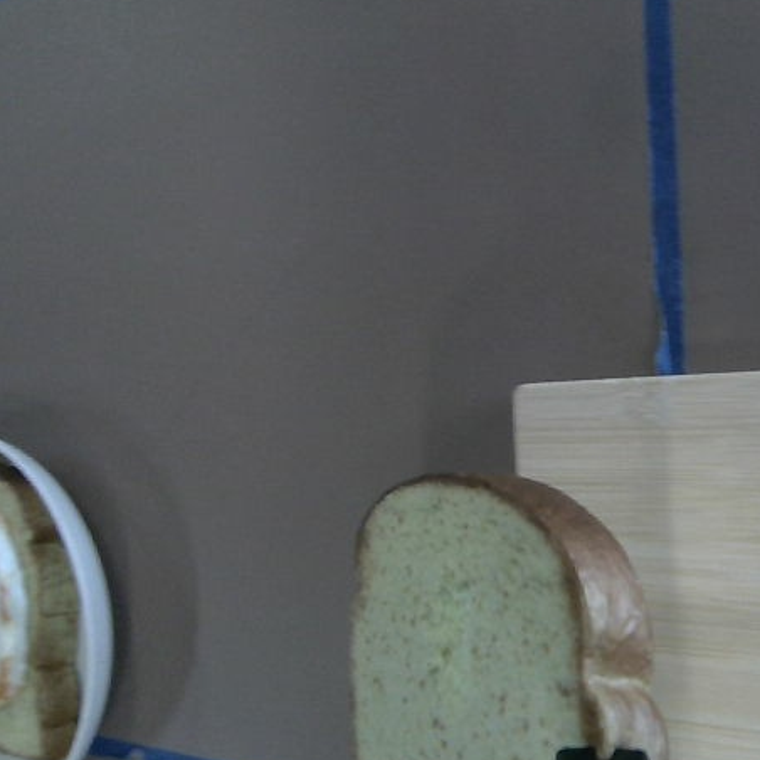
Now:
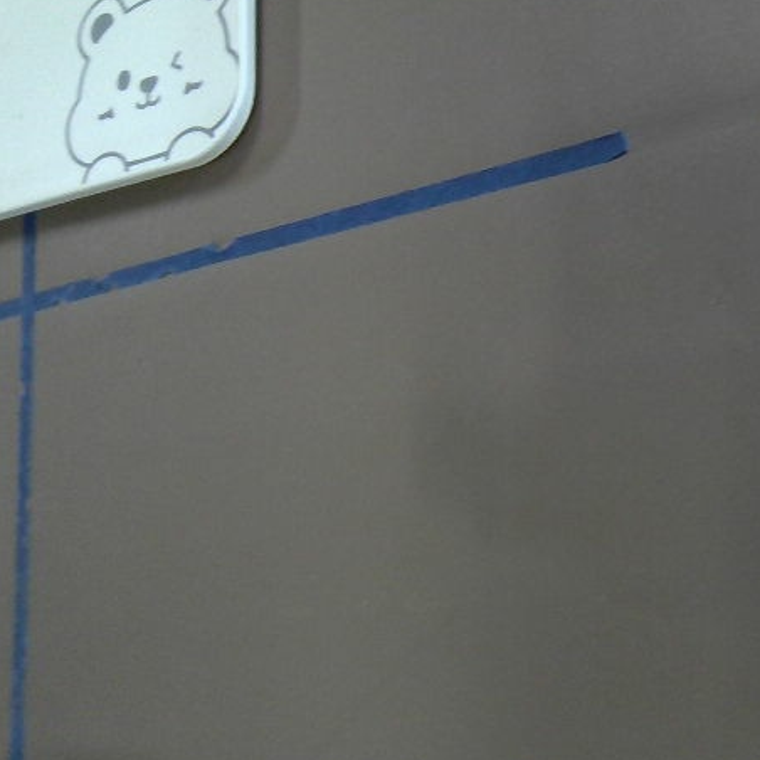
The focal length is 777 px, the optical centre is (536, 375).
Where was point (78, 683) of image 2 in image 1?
[13, 339]
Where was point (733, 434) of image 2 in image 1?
[545, 78]
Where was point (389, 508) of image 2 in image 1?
[267, 167]
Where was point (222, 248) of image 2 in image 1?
out of view
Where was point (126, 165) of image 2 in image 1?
out of view
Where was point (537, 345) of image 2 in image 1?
[393, 12]
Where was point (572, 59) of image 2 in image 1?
out of view
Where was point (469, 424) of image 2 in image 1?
[335, 87]
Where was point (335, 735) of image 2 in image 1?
[219, 360]
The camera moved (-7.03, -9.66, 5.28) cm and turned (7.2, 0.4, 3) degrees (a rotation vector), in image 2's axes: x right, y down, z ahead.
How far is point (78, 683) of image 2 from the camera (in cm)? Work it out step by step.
Match in image 1: (13, 339)
Lens distortion: small
Corrected for the turn = (13, 339) rotated by (-7.2, -0.4, -3) degrees = (4, 465)
Disparity in y = 465 - 683 = -218 px
Pixels from centre = 465 - 375 = 90 px
Depth = (focal length × move down - pixels from centre × move ahead) / disparity = (777 × (-9.66) - 90 × 5.28) / (-218) = (-7505.82 - 475.2) / (-218) = -7981.02 / (-218) = 36.6 cm
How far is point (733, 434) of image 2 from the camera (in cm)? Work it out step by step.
Match in image 1: (545, 78)
Lens distortion: small
Corrected for the turn = (545, 78) rotated by (-7.2, -0.4, -3) degrees = (527, 185)
Disparity in y = 185 - 434 = -249 px
Pixels from centre = 185 - 375 = -190 px
Depth = (focal length × move down - pixels from centre × move ahead) / disparity = (777 × (-9.66) - (-190) × 5.28) / (-249) = (-7505.82 - (-1003.2)) / (-249) = -6502.62 / (-249) = 26.1 cm
